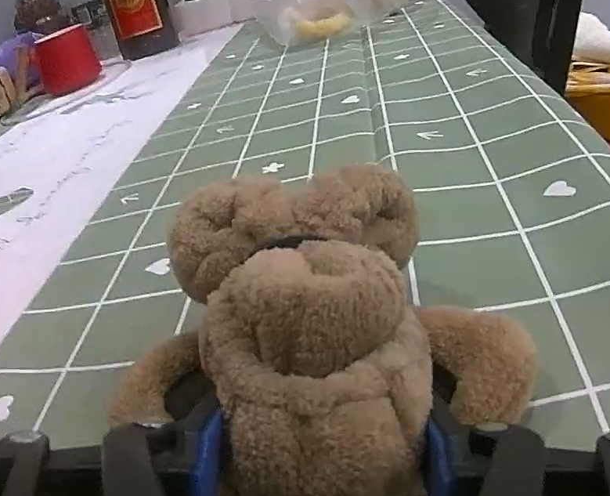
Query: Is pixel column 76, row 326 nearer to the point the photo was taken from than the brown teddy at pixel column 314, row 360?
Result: nope
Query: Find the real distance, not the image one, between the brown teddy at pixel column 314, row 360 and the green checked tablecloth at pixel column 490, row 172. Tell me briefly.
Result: Roughly 20.5cm.
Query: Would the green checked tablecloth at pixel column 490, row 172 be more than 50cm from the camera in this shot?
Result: nope
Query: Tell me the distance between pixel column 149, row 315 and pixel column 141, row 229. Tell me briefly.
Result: Roughly 9.1cm.
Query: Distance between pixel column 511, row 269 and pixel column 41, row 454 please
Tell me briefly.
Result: It's about 18.3cm.
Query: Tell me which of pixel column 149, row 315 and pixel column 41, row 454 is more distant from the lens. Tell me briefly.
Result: Pixel column 149, row 315 is deeper.
